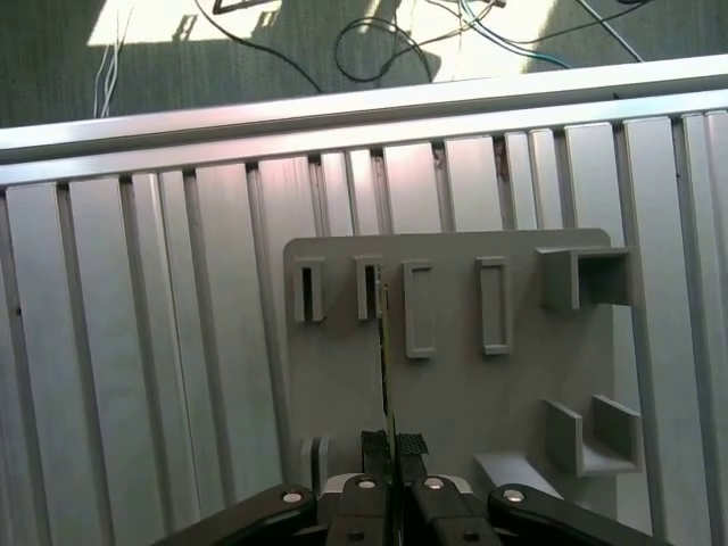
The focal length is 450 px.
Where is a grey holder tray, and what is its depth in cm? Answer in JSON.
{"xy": [502, 313], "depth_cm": 27.3}
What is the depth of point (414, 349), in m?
0.269
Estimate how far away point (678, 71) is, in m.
0.289
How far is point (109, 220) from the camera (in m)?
0.281
